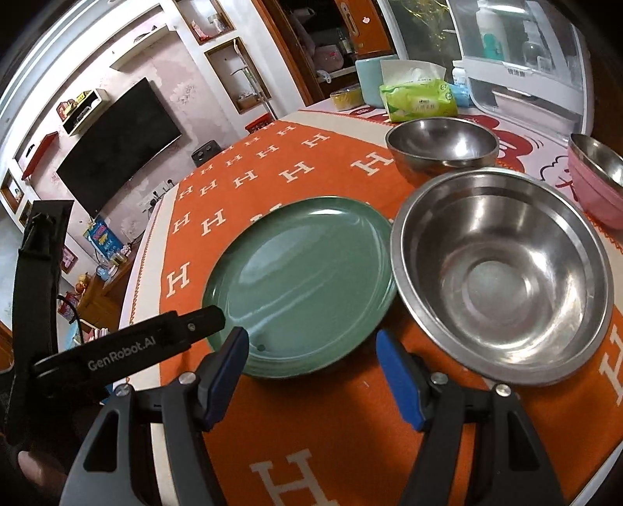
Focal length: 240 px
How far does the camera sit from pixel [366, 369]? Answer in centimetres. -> 13.6 cm
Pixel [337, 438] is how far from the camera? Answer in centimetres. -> 11.4 cm
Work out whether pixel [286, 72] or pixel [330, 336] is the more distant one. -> pixel [286, 72]
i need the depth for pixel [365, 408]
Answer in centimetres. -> 12.1 cm
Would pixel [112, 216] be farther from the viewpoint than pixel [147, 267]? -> yes
